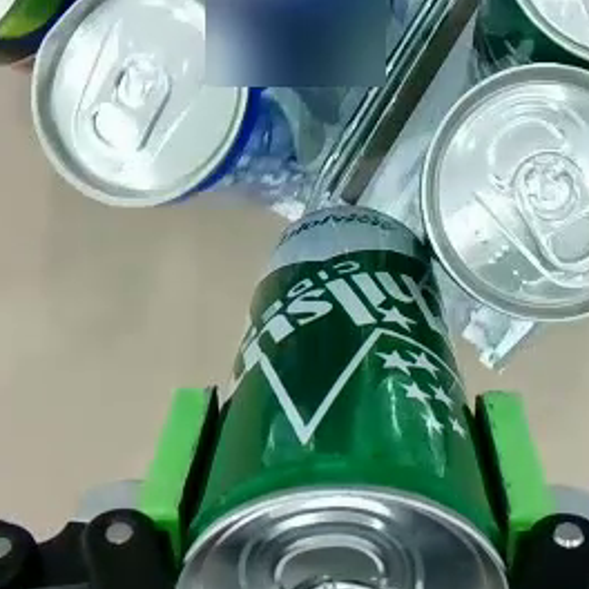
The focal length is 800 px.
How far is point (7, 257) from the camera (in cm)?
33.4
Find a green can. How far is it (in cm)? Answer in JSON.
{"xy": [344, 570], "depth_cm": 9.9}
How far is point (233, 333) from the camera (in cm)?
31.9
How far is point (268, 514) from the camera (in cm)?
9.8
